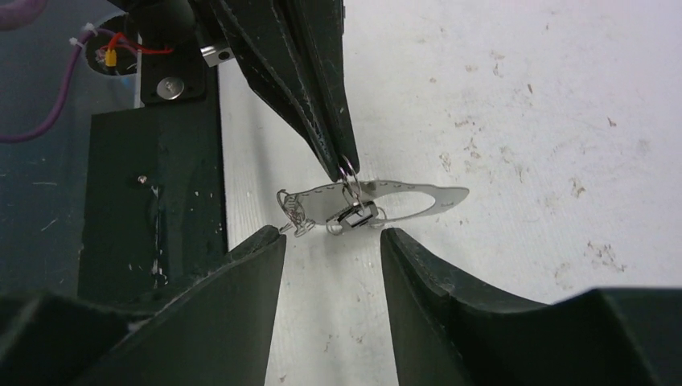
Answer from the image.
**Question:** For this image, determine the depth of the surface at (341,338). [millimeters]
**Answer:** 301mm

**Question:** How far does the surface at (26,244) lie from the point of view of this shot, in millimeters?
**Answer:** 327mm

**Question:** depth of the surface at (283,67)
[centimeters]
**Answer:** 14.1cm

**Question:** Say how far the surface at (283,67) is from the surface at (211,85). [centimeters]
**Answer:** 28.7cm

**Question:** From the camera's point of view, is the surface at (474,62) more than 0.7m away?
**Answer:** no

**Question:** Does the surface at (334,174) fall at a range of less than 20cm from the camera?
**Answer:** yes

